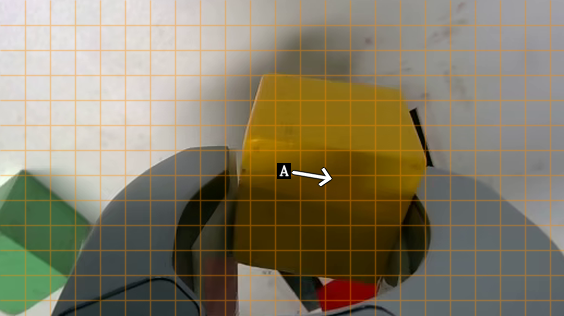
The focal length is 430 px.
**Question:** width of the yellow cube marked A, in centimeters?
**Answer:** 3.7 centimeters.

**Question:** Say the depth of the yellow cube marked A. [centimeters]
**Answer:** 9.2 centimeters.

